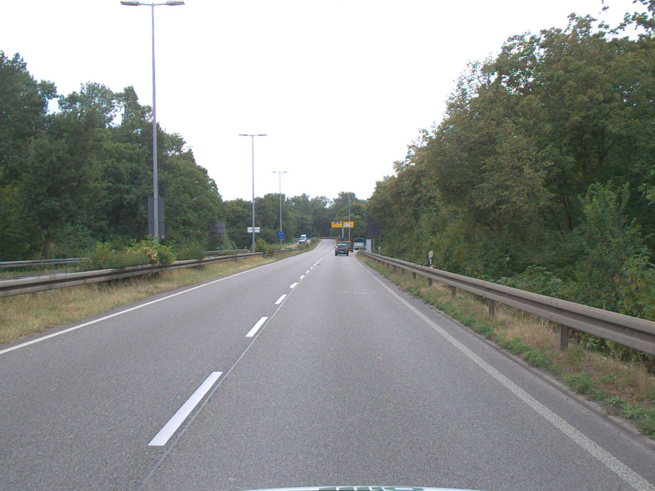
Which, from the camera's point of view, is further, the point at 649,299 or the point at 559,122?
the point at 559,122

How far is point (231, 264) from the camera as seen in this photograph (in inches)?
1531

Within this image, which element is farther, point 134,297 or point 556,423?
point 134,297

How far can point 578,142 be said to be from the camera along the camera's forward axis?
33.4m

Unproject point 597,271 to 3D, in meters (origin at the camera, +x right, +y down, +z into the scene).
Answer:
(6.59, 0.61, 16.03)

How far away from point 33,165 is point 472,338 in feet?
130

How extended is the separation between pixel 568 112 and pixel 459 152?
19.5 ft

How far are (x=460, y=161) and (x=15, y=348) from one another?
2031cm

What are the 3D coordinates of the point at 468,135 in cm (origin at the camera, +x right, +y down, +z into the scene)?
(589, -436, 2747)

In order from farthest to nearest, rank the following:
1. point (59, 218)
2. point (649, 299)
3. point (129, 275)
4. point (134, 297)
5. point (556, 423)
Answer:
point (59, 218)
point (129, 275)
point (134, 297)
point (649, 299)
point (556, 423)

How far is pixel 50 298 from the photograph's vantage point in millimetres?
14699

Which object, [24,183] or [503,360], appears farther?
[24,183]

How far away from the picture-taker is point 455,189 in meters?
27.3

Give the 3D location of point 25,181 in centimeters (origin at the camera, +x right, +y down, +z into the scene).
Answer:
(-2220, -449, 4889)

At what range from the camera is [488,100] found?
103 ft

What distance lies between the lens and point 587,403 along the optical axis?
256 inches

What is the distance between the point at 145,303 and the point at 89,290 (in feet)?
5.65

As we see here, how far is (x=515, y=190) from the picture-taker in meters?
24.8

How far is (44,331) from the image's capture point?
1122cm

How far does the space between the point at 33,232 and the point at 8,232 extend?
323 cm

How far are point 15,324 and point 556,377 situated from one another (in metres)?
8.72

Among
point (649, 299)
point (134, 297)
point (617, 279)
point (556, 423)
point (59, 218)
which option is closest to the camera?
point (556, 423)

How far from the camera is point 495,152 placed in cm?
2763
